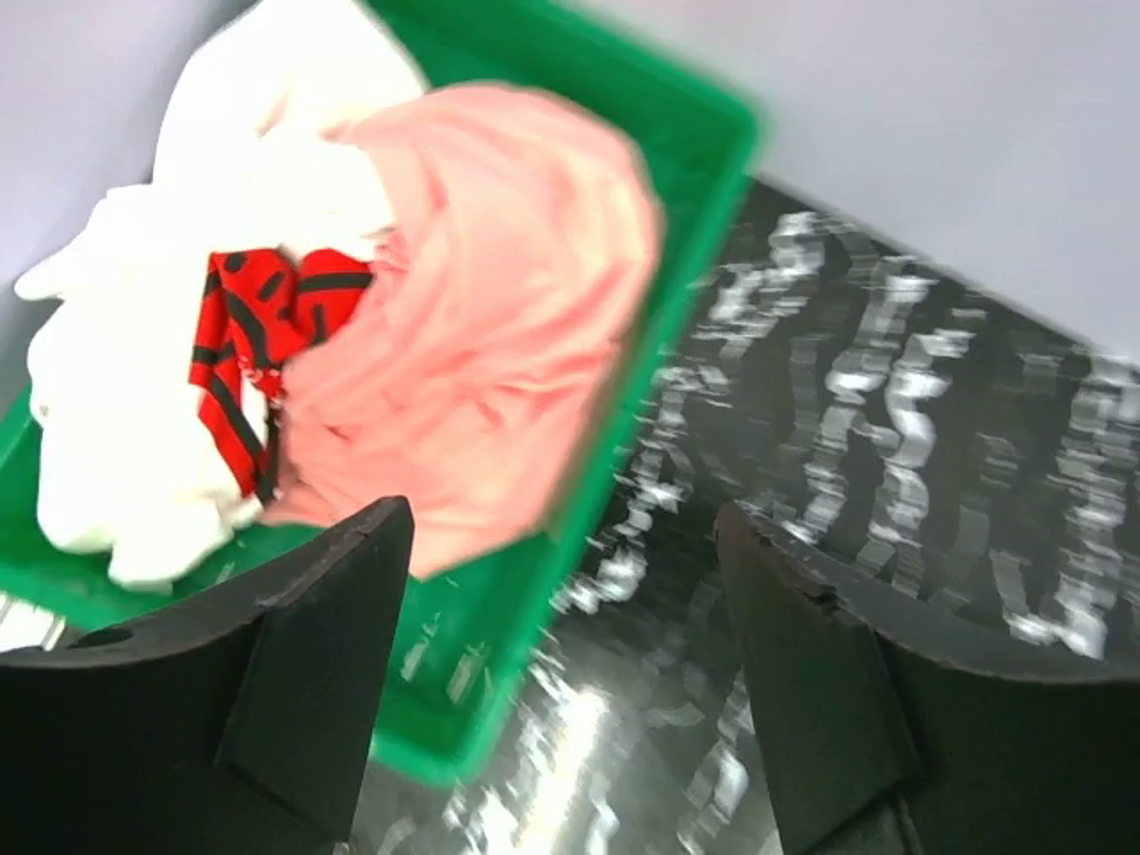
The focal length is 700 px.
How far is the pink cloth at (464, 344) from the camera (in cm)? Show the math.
Actual size: about 25.1 cm
Edges: (413, 573), (521, 90)
Size in pixels = sqrt((521 - 413)^2 + (573 - 90)^2) = 495 px
Depth = focal length * actual size / size in pixels = 700 * 25.1 / 495 = 35.5 cm
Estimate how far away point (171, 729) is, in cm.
6.2
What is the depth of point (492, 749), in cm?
35.7
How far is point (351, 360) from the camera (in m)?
0.297
